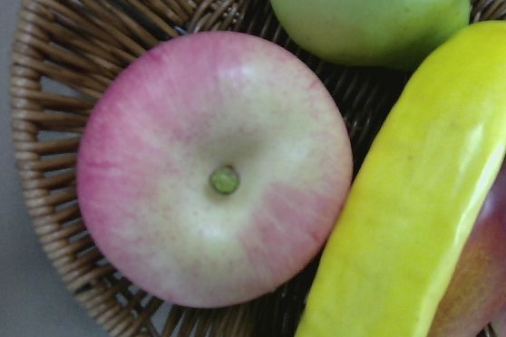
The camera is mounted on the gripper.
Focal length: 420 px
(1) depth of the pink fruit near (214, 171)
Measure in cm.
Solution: The depth is 11.6 cm.
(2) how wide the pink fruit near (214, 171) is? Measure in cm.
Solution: Something like 8.4 cm.
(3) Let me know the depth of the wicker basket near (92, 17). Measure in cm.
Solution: Close to 14.5 cm.
